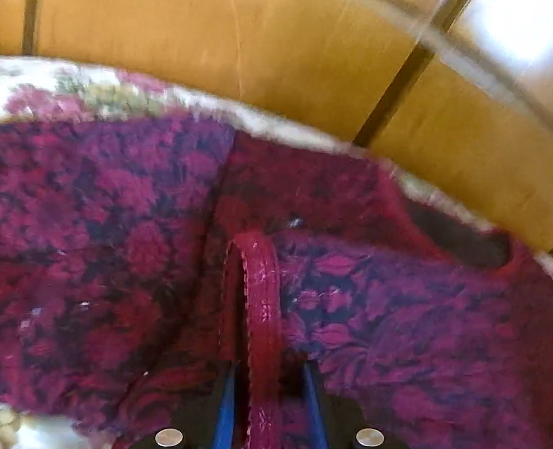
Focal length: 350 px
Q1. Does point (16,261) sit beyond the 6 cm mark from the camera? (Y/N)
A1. Y.

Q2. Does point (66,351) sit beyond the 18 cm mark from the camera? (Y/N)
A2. N.

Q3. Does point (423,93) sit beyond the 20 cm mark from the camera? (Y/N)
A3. Y.

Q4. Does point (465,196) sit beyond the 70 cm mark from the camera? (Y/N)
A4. N.

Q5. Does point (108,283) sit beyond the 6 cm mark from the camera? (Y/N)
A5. Y.

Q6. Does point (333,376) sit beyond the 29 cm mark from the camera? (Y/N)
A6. N.

